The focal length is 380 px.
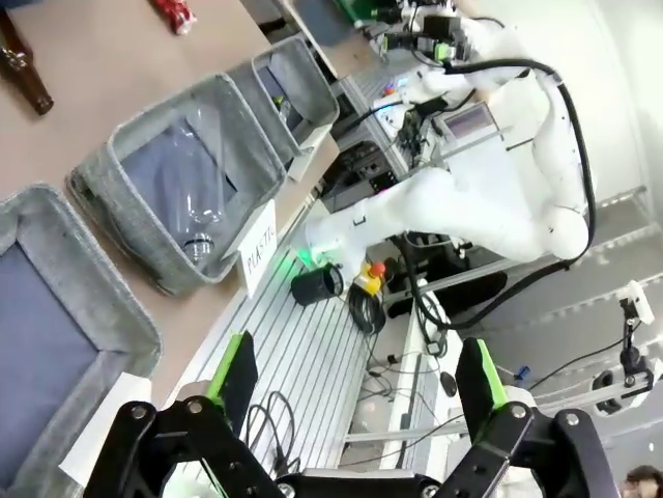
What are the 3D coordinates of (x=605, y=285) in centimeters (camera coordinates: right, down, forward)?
(293.1, 33.4, 326.3)

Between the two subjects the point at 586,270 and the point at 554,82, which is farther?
the point at 586,270

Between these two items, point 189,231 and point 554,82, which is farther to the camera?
point 554,82

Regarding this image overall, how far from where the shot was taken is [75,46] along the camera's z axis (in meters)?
0.418

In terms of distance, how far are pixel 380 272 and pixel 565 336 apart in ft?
10.375

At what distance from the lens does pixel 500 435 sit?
8.6 cm

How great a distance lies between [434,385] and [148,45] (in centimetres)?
118.4

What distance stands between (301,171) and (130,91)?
15.62 inches

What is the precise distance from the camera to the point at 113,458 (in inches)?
2.95

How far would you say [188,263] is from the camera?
405 millimetres

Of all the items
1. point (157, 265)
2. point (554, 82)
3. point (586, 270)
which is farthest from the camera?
point (586, 270)

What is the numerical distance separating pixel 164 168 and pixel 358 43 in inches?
81.01

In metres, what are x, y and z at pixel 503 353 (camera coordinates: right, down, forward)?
(1.780, 1.016, 3.513)

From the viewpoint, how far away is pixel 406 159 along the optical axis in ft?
6.881

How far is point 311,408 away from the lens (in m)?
0.821

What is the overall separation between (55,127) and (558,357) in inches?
156.53

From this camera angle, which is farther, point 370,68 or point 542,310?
point 542,310

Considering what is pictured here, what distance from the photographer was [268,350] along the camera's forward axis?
78.2cm

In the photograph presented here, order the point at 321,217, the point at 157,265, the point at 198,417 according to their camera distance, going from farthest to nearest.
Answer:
the point at 321,217 > the point at 157,265 > the point at 198,417

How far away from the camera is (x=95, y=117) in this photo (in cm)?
43.7

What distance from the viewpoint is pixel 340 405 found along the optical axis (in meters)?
0.906

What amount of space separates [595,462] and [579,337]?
3970mm

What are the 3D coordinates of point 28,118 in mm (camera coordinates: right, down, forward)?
(-391, -175, 348)
